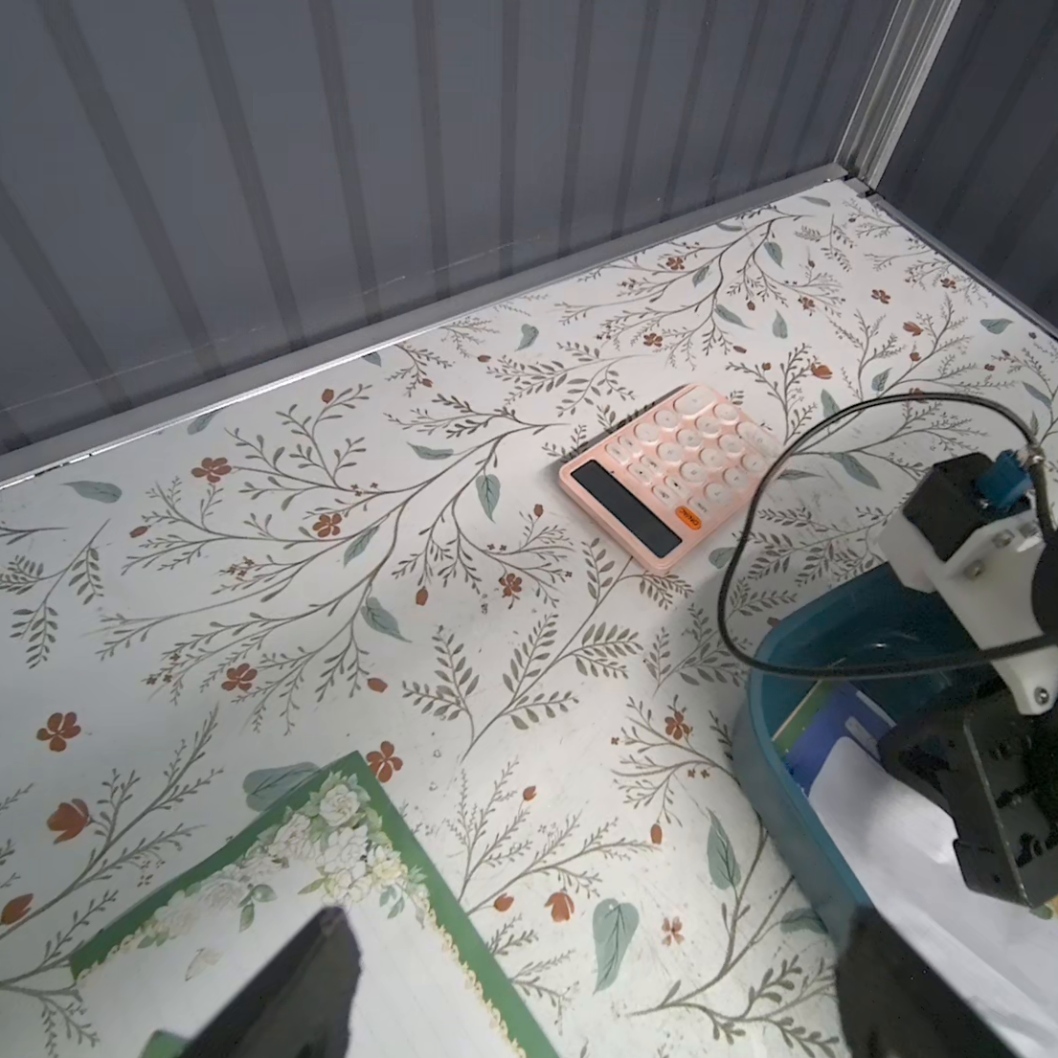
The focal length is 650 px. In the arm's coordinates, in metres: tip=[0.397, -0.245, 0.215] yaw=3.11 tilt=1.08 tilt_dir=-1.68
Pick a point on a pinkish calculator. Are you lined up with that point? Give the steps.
Pinkish calculator: pixel (662, 481)
Where the gripper would land if lowered straight down: (528, 1006)
Offset right in the picture ≈ 0.065 m
Offset up in the picture ≈ 0.248 m
Picture right, in the arm's axes = (cos(yaw), sin(yaw)) = (cos(3.11), sin(3.11)) = (-1.000, 0.032)
Picture up, in the arm's axes = (-sin(yaw), cos(yaw)) = (-0.032, -1.000)
Move = offset right × picture right + offset up × picture up = 0.065 × (-1.000, 0.032) + 0.248 × (-0.032, -1.000) = (-0.073, -0.246) m
Target = tip + move = (0.397, -0.245) + (-0.073, -0.246) = (0.324, -0.491) m
Length of the move = √((-0.073)² + (-0.246)²) = 0.257 m
Lined up (within 0.02 m)? 0.257 ≥ 0.02, so no
